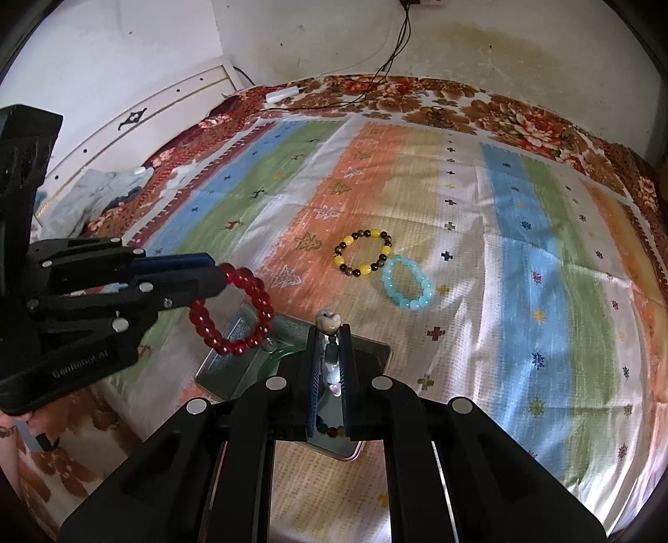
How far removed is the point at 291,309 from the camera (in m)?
0.292

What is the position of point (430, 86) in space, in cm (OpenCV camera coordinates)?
(35.8, -68.9, 70.8)

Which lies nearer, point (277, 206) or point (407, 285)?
point (407, 285)

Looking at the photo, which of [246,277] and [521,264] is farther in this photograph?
[521,264]

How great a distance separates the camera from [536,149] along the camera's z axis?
51.7 cm

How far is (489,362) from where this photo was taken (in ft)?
0.725

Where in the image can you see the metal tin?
(375, 347)

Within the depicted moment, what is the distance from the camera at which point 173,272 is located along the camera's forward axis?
109mm

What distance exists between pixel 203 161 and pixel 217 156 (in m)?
0.043

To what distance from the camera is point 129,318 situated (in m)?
0.075

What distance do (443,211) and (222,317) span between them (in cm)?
35.0

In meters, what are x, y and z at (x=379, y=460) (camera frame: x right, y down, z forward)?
(0.040, 0.160, 0.174)

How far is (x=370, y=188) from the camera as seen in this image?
427mm

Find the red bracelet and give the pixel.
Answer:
(234, 311)

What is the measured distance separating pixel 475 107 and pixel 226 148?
0.815 metres

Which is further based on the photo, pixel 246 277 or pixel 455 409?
pixel 246 277

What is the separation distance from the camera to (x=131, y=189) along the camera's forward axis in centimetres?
55.6

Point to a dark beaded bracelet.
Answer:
[330,430]

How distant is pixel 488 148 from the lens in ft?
1.677

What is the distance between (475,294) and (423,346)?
96 millimetres
